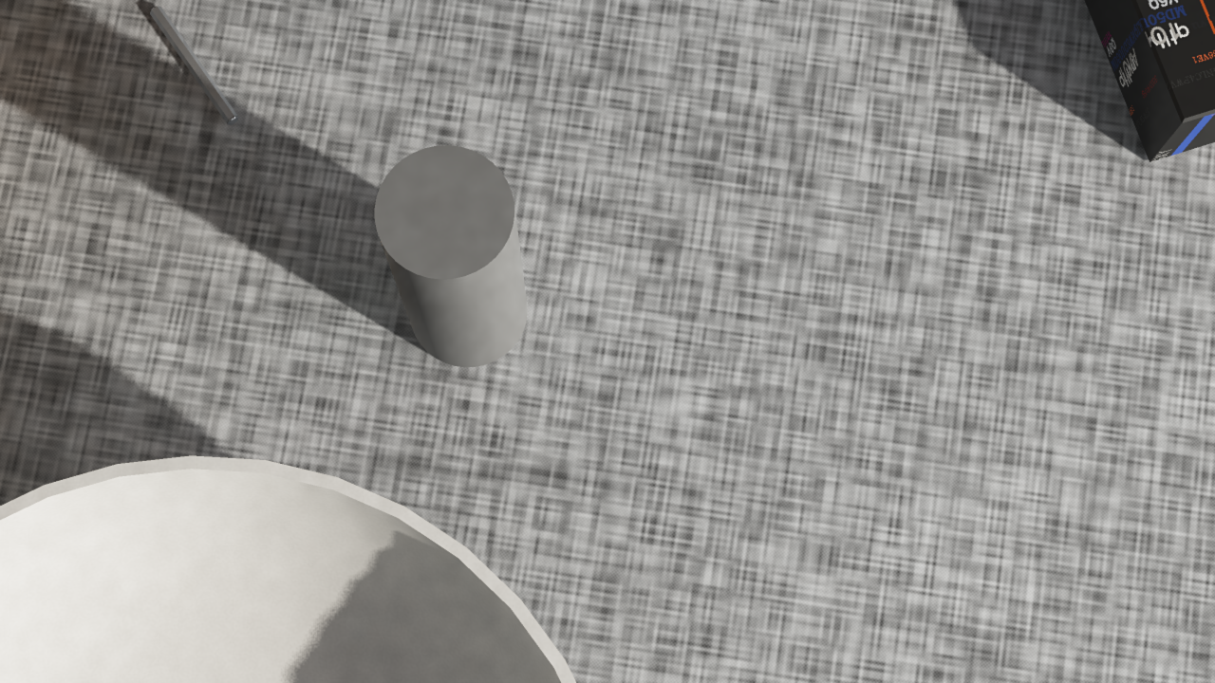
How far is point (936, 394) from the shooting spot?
52.5cm

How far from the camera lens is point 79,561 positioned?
48.6cm

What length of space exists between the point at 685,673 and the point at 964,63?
0.586 ft

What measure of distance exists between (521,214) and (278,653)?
0.129 m

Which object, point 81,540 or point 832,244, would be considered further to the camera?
point 832,244

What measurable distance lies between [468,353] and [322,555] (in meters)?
0.063

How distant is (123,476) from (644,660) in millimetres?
136

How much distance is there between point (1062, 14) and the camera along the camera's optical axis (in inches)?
21.65

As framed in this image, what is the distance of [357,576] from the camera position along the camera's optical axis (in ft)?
1.605

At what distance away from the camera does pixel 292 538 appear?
19.17 inches

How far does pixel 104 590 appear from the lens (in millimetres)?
492

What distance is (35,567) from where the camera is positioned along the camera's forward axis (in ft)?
1.583

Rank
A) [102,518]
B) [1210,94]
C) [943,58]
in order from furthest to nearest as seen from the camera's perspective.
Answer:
[943,58] > [1210,94] > [102,518]

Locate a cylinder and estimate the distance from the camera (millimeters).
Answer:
(454, 253), 444 millimeters

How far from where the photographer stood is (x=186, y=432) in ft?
1.712

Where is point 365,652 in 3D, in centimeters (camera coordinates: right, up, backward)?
(-5.9, -7.6, -49.7)

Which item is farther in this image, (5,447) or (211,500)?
(5,447)

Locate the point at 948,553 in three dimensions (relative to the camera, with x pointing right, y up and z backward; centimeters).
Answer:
(8.6, -5.4, -51.6)
